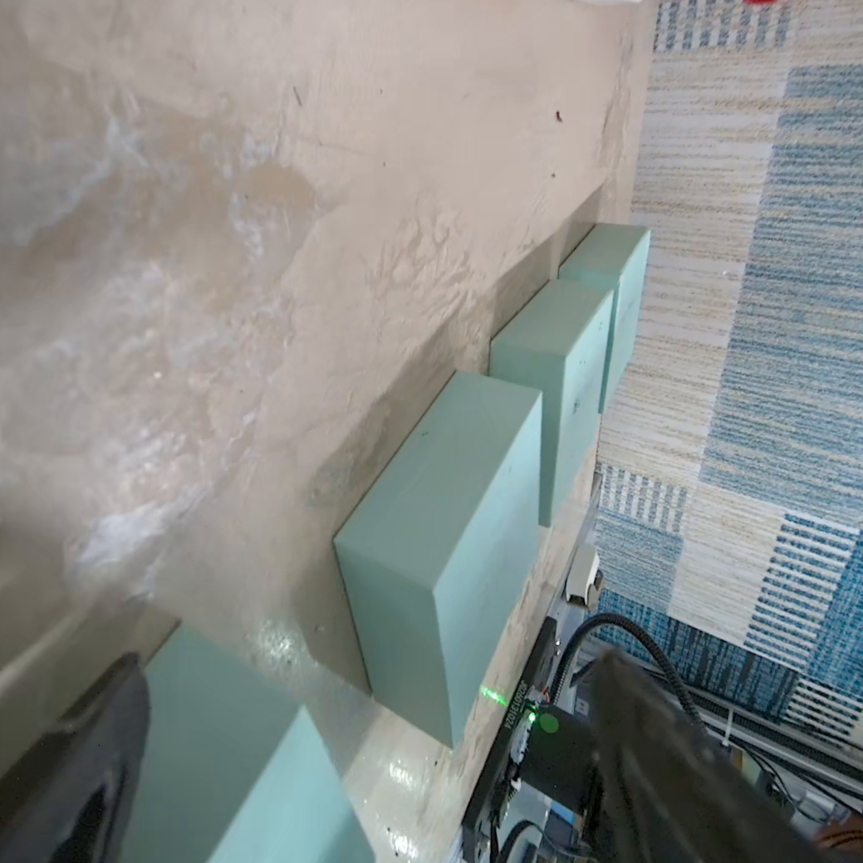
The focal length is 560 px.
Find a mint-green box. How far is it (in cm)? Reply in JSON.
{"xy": [436, 546], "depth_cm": 16.5}
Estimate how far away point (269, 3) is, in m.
0.109
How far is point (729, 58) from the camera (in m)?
0.453
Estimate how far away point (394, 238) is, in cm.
16.5
